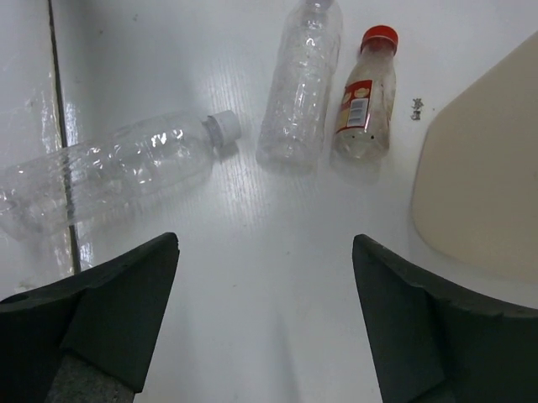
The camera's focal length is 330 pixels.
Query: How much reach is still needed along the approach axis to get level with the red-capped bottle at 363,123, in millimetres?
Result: About 178 millimetres
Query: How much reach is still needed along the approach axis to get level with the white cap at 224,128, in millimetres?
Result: About 170 millimetres
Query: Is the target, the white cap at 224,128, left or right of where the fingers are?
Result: Left
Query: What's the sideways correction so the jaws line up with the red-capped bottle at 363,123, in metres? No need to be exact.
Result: 0.09 metres to the right
